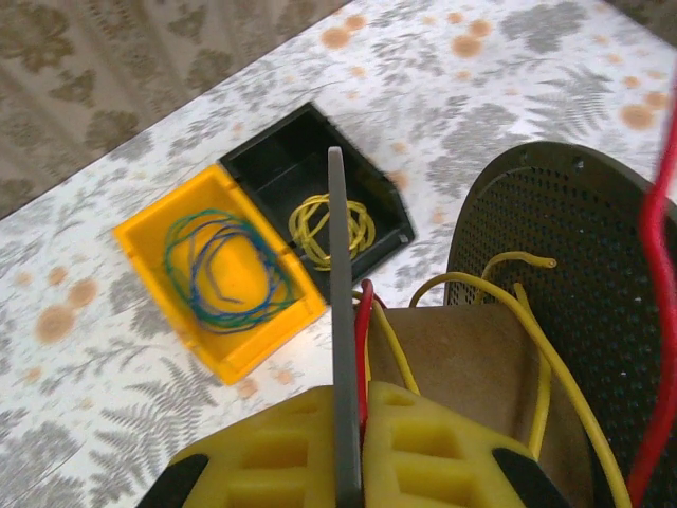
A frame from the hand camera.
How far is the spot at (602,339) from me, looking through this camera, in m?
0.105 m

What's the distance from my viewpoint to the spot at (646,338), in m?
0.091 m

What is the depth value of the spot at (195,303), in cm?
41.7 cm

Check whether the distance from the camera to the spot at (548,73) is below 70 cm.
Yes

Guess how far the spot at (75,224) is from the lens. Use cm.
47.8 cm

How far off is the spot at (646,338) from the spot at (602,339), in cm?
1.4 cm

